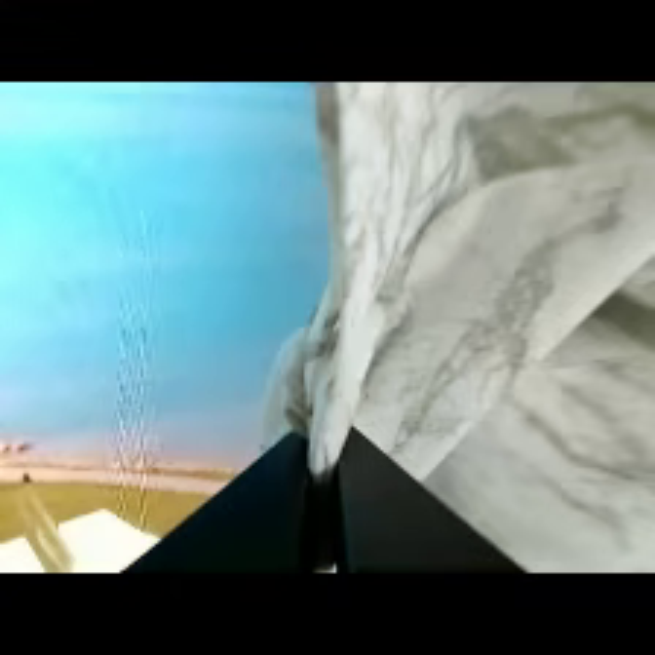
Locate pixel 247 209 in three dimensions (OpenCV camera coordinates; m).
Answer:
(-0.024, -0.052, 0.281)

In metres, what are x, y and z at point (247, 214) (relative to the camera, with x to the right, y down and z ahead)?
(-0.024, -0.050, 0.282)

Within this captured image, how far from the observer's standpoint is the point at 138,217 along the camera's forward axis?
25.6cm

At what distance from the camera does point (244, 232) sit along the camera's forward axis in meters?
0.284

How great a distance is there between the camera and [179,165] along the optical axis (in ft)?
0.848

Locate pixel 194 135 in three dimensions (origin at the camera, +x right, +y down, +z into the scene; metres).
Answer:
(-0.041, -0.075, 0.258)

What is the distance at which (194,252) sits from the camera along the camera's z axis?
0.274 meters

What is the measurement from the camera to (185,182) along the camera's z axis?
262 millimetres

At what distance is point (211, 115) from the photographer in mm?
259

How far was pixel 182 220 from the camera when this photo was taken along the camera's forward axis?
0.874 ft

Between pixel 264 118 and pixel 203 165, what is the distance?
0.104ft

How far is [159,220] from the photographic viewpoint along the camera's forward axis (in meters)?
0.261

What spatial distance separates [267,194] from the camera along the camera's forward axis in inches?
11.22
